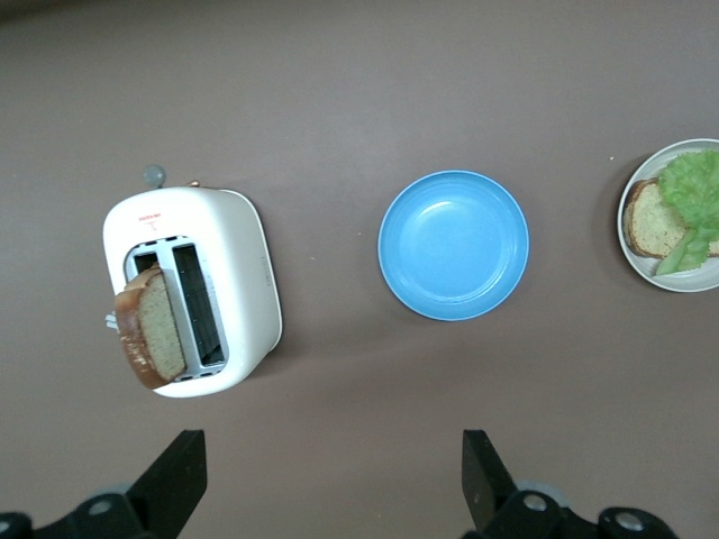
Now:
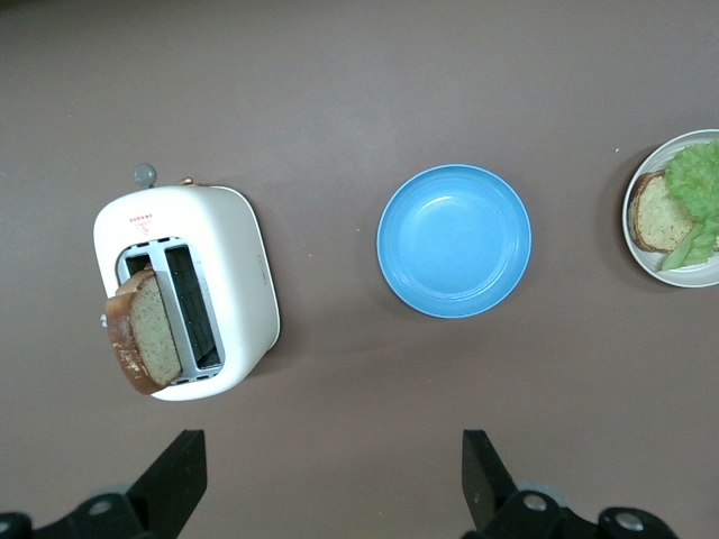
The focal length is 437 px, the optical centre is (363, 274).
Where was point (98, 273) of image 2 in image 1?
[105, 272]
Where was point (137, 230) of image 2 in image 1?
[146, 229]
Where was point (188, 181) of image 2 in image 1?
[195, 184]
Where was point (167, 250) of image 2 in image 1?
[175, 249]
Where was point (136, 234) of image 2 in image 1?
[145, 232]
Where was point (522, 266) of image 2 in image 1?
[520, 270]
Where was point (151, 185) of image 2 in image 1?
[159, 186]
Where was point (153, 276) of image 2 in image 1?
[160, 274]
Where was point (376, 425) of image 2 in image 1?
[376, 427]
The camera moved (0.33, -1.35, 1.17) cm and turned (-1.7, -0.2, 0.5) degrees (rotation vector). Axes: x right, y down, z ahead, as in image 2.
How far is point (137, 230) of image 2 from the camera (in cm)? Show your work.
Match in image 1: (146, 229)
Lens distortion: small
With the camera's turn undone = (146, 229) rotated by (1.7, 0.2, -0.5) degrees = (147, 218)
Shift in y = 218 - 230 = -12 px
Pixels from centre = 218 - 274 = -56 px
Depth = (focal length * move down - pixels from centre * move ahead) / shift = (437 * (-1.35) - (-56) * 1.17) / (-12) = (-589.95 - (-65.52)) / (-12) = -524.43 / (-12) = 43.7 cm
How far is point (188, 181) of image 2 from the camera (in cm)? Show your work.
Match in image 1: (195, 184)
Lens distortion: small
With the camera's turn undone = (195, 184) rotated by (1.7, 0.2, -0.5) degrees = (195, 172)
Shift in y = 172 - 181 = -9 px, too small to triangulate
Depth by eye ~ 57.9 cm
